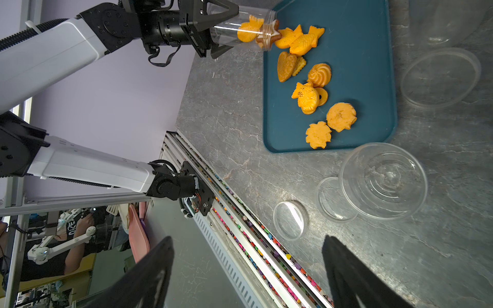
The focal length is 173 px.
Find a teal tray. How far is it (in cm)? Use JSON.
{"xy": [360, 66], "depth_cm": 26.8}
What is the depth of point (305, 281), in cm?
31.4
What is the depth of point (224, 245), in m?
0.442
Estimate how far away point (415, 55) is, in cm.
22.7
